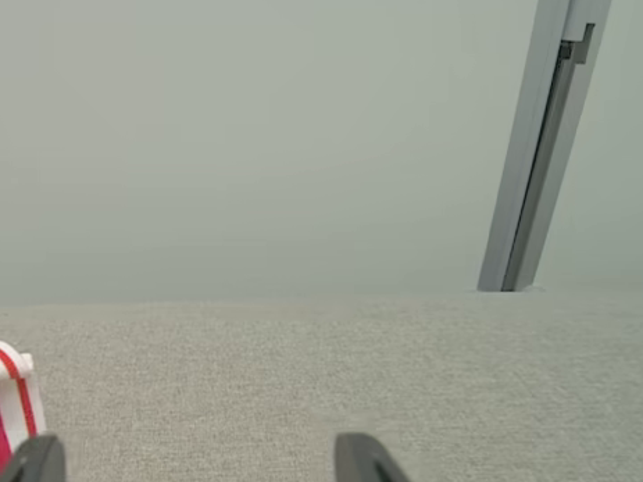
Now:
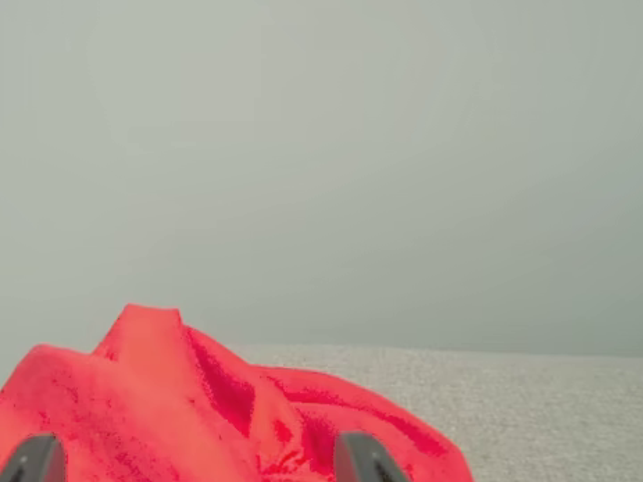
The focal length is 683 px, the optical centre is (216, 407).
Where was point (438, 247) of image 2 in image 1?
[134, 241]
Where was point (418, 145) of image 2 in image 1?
[100, 152]
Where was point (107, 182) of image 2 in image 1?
out of view
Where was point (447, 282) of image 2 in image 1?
[148, 272]
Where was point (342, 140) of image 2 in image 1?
[35, 150]
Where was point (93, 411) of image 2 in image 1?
out of view
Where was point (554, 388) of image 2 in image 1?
[142, 312]
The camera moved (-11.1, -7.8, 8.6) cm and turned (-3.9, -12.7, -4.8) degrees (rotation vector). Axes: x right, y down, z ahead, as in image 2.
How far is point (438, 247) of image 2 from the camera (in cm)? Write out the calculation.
In image 1: (134, 241)
Lens distortion: small
Without the rotation = (134, 241) rotated by (3.9, 12.7, 4.8) degrees = (302, 191)
Parallax in x = 302 - 438 = -136 px
Pixels from centre = 302 - 216 = 86 px
Depth = (focal length · move right - pixels from centre · move ahead) / parallax = (683 · (-11.1) - 86 · 8.6) / (-136) = (-7581.3 - 739.6) / (-136) = -8320.9 / (-136) = 61.2 cm
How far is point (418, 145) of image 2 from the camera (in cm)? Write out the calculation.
In image 1: (100, 152)
Lens distortion: small
Without the rotation = (100, 152) rotated by (3.9, 12.7, 4.8) degrees = (275, 98)
Parallax in x = 275 - 418 = -143 px
Pixels from centre = 275 - 216 = 59 px
Depth = (focal length · move right - pixels from centre · move ahead) / parallax = (683 · (-11.1) - 59 · 8.6) / (-143) = (-7581.3 - 507.4) / (-143) = -8088.7 / (-143) = 56.6 cm
